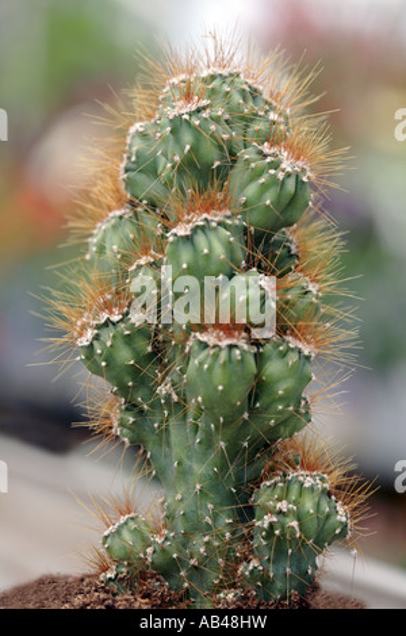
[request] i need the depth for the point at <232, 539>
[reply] 0.254 m or so.
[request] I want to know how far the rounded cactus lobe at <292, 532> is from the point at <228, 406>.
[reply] It comes to 0.035 m.
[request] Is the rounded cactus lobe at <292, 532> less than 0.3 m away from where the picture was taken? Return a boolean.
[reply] True
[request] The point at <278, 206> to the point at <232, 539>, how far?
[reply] It comes to 0.080 m.
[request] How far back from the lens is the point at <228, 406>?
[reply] Looks like 0.236 m.
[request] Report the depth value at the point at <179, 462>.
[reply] I'd estimate 0.254 m.
